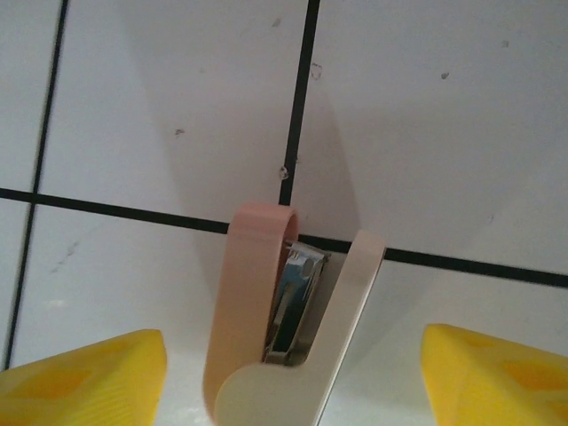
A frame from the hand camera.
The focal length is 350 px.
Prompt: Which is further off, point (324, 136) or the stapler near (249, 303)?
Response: That's point (324, 136).

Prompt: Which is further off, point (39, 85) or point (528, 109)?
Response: That's point (39, 85).

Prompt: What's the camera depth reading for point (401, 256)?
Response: I'd say 10.8 centimetres.

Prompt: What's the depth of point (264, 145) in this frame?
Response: The camera is 11.8 centimetres from point (264, 145).

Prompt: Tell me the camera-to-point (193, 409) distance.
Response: It's 11.9 centimetres away.

